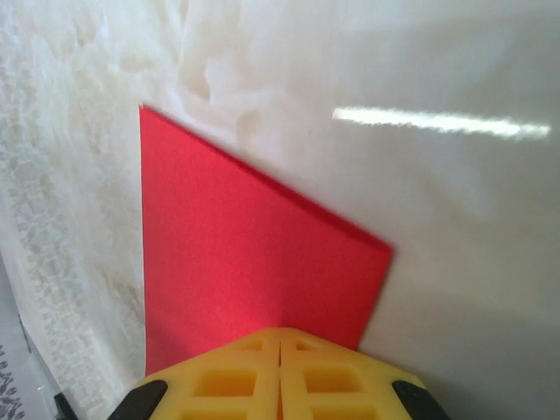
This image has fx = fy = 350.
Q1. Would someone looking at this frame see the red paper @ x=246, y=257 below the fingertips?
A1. no

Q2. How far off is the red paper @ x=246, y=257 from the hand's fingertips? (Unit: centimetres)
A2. 2.5

